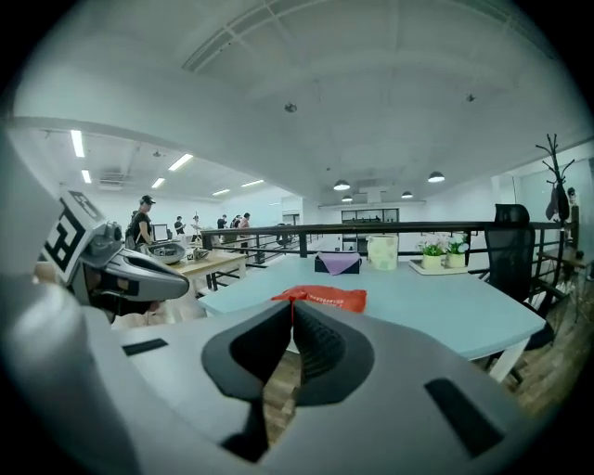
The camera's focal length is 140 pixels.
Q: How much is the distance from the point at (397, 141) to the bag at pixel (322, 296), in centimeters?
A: 472.4 centimeters.
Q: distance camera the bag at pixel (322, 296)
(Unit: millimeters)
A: 447 millimeters.
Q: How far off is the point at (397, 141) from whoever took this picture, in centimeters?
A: 300.8 centimeters.
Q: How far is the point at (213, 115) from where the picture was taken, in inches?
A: 62.3 inches.
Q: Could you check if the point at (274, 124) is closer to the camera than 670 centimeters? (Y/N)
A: Y.
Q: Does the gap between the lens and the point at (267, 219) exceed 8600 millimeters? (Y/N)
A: N.
